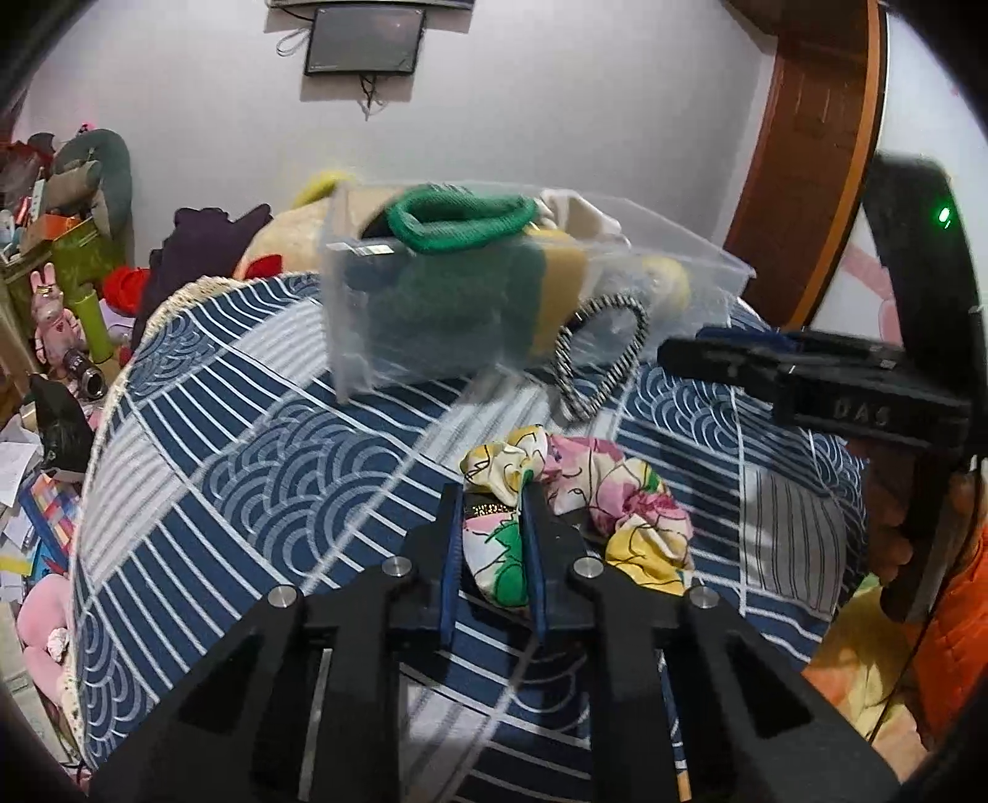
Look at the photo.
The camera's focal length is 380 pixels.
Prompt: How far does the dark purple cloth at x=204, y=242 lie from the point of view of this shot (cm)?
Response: The distance between the lens and the dark purple cloth at x=204, y=242 is 48.1 centimeters.

